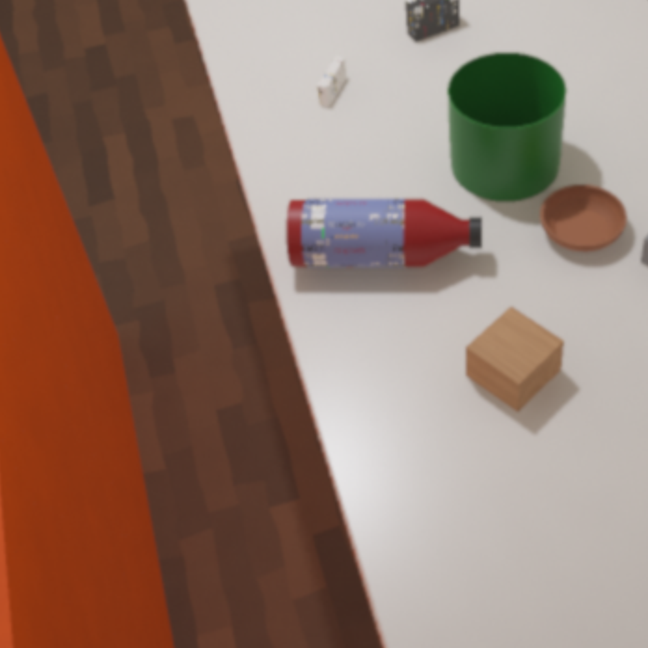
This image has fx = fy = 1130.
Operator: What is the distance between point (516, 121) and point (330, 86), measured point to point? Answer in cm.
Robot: 21.0
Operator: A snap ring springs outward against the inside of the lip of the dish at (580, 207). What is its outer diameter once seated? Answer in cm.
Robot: 7.8
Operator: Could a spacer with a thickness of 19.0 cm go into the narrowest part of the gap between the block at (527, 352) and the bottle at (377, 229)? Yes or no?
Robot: no
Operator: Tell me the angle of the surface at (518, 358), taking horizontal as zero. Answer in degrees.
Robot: 0
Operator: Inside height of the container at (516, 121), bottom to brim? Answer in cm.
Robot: 9.8
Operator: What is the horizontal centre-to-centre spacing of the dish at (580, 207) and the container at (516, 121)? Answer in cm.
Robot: 12.2
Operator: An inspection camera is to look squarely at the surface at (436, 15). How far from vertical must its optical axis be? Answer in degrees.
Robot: 90
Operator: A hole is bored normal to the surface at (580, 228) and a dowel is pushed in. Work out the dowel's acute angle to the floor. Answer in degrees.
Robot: 90
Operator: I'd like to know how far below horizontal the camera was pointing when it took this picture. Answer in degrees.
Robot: 51
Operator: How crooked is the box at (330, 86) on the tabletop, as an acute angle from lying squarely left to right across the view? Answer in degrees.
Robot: 68
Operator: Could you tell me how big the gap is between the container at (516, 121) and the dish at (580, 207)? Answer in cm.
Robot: 2.2
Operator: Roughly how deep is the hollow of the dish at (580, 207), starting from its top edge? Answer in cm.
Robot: 2.0
